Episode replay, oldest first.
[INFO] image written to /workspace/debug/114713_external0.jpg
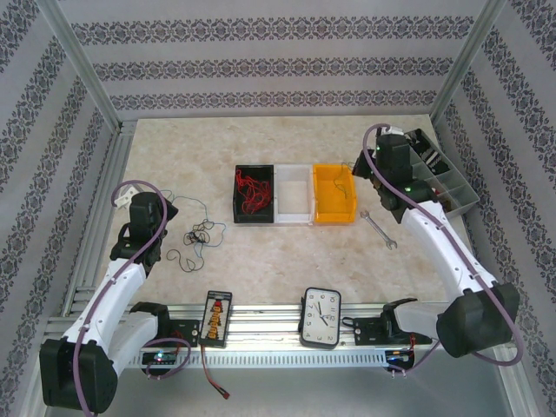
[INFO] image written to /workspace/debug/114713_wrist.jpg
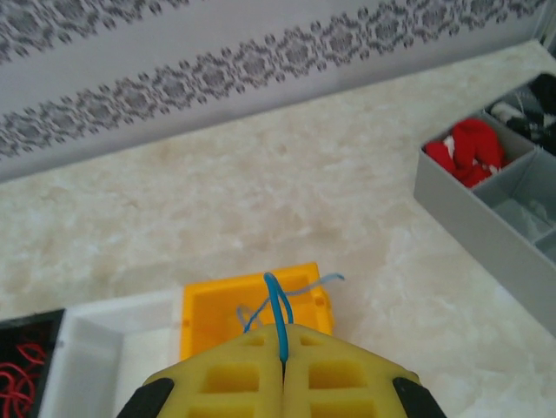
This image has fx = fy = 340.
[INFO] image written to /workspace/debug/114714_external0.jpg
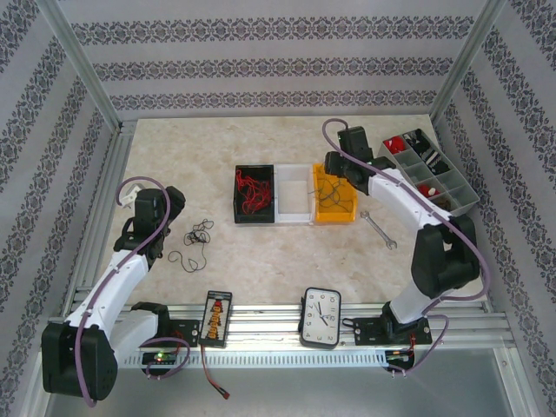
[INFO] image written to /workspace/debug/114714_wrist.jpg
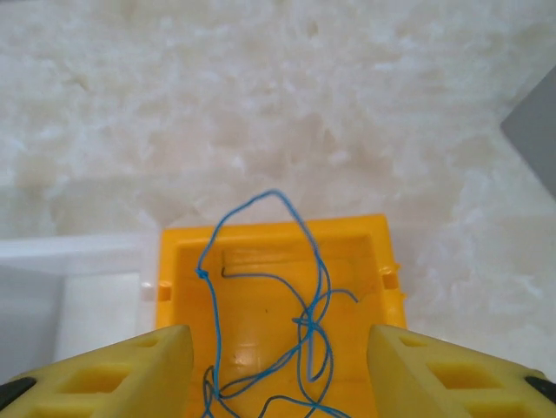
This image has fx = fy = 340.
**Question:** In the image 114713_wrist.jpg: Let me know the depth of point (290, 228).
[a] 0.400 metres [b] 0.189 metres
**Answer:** a

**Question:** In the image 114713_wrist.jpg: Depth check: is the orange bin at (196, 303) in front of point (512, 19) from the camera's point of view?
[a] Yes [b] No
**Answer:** a

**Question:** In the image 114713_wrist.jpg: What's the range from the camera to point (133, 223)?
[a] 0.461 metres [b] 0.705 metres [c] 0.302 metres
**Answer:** a

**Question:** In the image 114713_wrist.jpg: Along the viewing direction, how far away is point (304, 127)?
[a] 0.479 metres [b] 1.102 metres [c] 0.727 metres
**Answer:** a

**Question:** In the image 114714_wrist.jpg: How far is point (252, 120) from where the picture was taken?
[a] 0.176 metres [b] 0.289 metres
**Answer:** b

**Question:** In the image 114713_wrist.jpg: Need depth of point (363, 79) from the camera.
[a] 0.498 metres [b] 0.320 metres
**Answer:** a

